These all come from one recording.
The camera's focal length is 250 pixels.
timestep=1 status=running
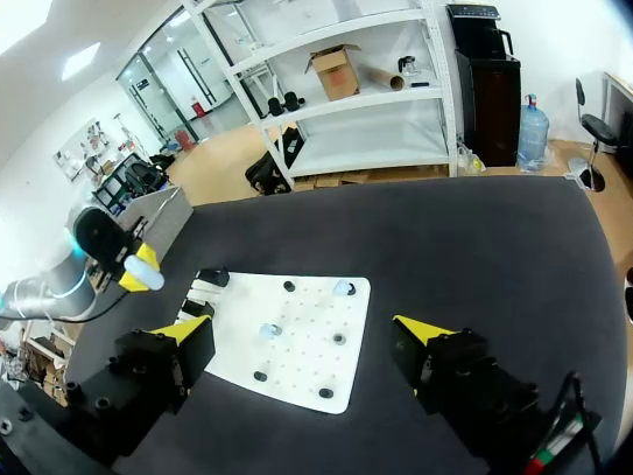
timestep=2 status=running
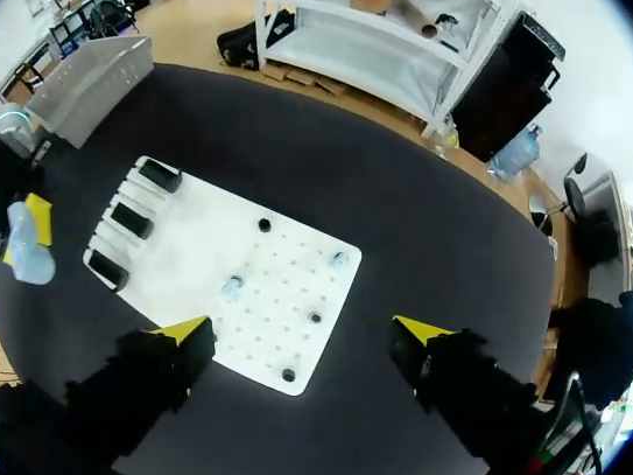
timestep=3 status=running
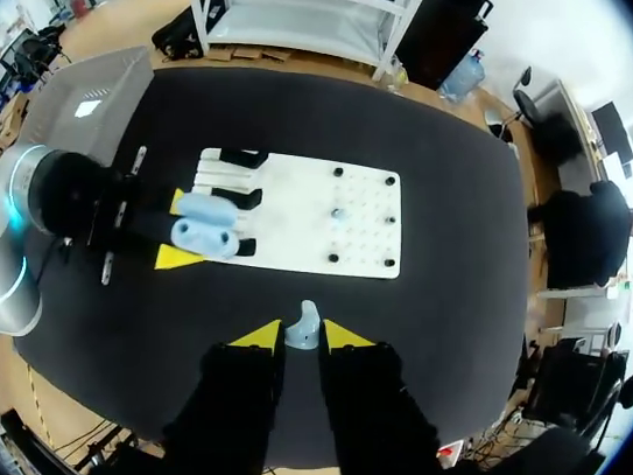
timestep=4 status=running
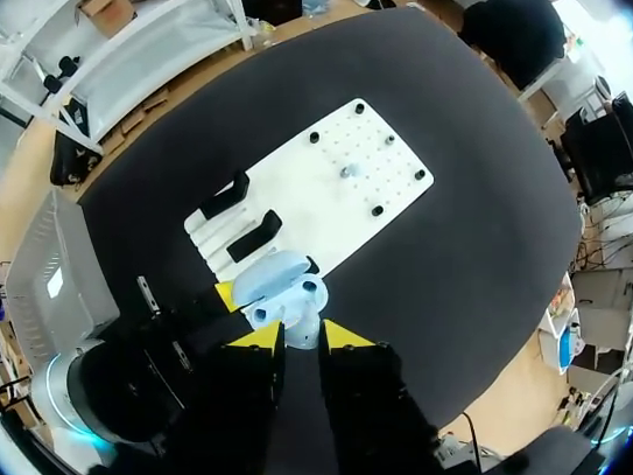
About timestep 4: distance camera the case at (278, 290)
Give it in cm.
13.8
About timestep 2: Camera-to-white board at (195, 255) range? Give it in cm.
22.5
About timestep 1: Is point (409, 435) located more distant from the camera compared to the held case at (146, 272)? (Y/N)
N.
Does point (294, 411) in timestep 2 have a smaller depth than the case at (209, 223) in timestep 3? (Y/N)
N.
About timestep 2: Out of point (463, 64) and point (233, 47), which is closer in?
point (463, 64)
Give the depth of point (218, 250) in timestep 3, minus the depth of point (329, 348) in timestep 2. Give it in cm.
-5.3
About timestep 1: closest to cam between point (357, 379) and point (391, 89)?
point (357, 379)
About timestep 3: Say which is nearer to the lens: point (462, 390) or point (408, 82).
point (462, 390)
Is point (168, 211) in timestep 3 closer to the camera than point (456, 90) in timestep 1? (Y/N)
Y.
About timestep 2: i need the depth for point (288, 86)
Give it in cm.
126.1
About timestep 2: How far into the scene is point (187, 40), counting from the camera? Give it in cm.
139.3
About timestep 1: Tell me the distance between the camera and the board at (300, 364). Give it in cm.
24.6
